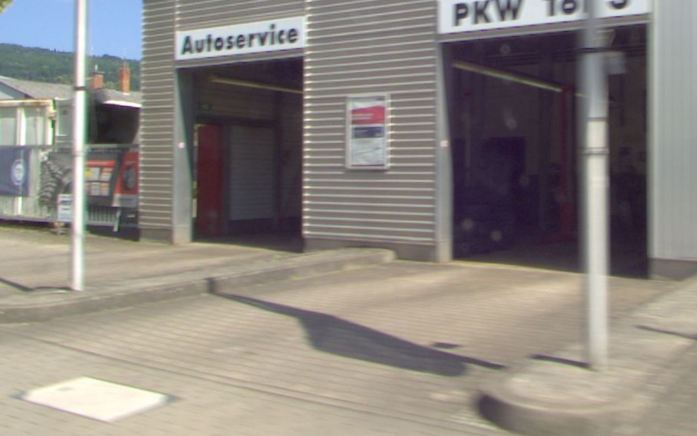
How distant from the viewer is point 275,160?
57.2 feet

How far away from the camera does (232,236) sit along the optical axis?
53.8 feet

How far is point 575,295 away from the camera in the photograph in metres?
8.35

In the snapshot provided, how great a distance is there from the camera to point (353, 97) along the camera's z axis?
1192 cm

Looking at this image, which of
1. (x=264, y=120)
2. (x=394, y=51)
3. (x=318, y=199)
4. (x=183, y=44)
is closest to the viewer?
(x=394, y=51)

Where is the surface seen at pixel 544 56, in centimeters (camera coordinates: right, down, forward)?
(420, -330, 1662)

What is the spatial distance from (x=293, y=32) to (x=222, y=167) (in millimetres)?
4486

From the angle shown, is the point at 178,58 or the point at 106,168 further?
the point at 106,168

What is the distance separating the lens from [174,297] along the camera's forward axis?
331 inches

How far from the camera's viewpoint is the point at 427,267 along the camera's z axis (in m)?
10.9

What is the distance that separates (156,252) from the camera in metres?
13.1

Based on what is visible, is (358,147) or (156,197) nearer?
(358,147)

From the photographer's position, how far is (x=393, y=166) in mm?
11507

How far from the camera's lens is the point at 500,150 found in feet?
73.0

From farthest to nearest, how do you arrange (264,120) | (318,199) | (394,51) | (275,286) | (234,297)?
1. (264,120)
2. (318,199)
3. (394,51)
4. (275,286)
5. (234,297)

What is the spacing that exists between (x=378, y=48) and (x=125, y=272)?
14.9ft

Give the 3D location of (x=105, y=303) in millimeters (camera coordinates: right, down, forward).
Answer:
(-2216, 736, 7816)

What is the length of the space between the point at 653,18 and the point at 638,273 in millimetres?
3195

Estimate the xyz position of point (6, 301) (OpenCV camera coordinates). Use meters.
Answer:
(-3.01, 0.69, 7.64)

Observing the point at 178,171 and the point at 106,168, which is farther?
the point at 106,168

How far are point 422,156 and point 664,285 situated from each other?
3770 mm

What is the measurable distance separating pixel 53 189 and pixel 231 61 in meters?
5.70

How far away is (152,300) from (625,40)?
13.6 meters
